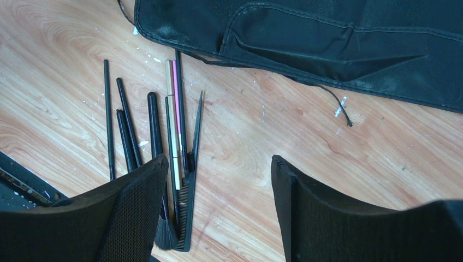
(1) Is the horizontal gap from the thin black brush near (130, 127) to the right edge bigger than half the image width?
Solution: Yes.
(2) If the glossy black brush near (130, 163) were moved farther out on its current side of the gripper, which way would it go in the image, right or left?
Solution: Left.
